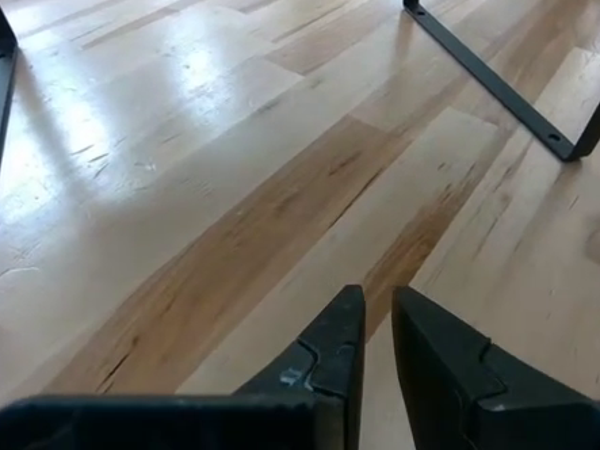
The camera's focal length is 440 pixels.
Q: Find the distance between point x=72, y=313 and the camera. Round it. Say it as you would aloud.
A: seven inches
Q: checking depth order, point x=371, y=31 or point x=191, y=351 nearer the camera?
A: point x=191, y=351
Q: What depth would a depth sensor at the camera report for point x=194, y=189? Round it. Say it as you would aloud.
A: nine inches
